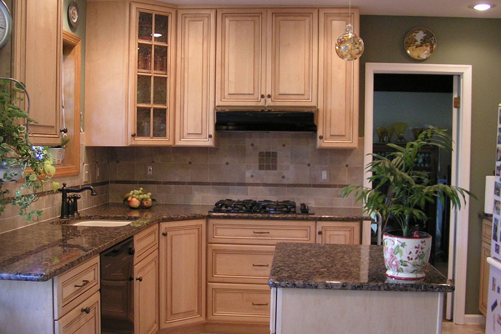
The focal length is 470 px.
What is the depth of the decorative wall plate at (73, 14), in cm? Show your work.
Endpoints: (73, 0), (73, 28)
Real span ≈ 20.8 cm
Span in pixels = 28 - 0 = 28 px
Distance from the camera = focal length × real span / span in pixels = 470 × 20.8 / 28 = 349.1 cm
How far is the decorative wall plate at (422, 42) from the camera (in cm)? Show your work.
Endpoints: (420, 27), (420, 61)
Real span ≈ 28.0 cm
Span in pixels = 61 - 27 = 34 px
Distance from the camera = focal length × real span / span in pixels = 470 × 28.0 / 34 = 387.1 cm
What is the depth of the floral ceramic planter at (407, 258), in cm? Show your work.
Endpoints: (383, 255), (430, 255)
Real span ≈ 17.5 cm
Span in pixels = 430 - 383 = 47 px
Distance from the camera = focal length × real span / span in pixels = 470 × 17.5 / 47 = 175.0 cm
